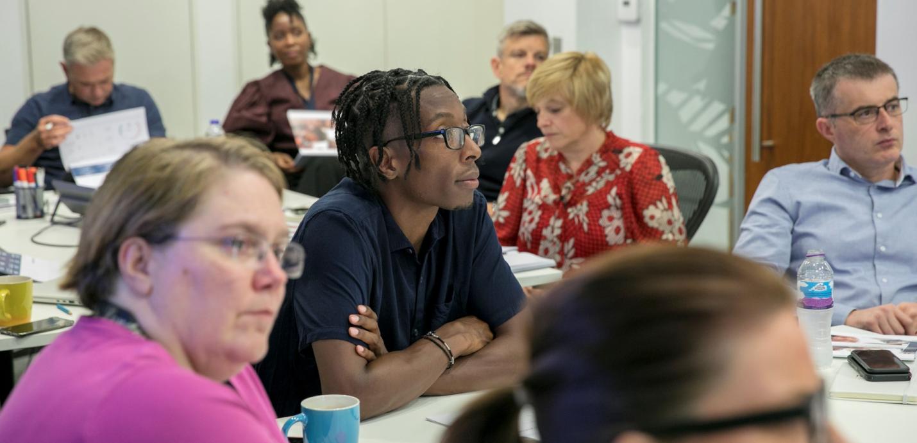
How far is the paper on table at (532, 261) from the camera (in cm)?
268.2
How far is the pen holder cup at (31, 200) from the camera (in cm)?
351.8
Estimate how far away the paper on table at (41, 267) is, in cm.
247.9
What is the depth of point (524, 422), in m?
0.71
